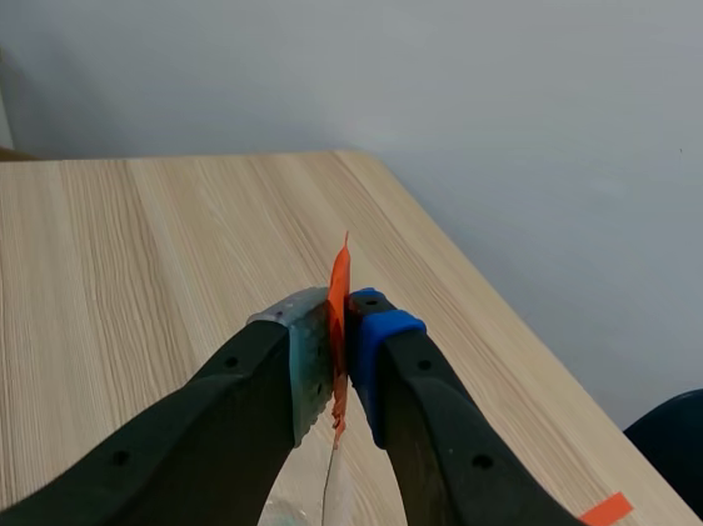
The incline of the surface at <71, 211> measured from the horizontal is 0°.
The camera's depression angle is 39°.
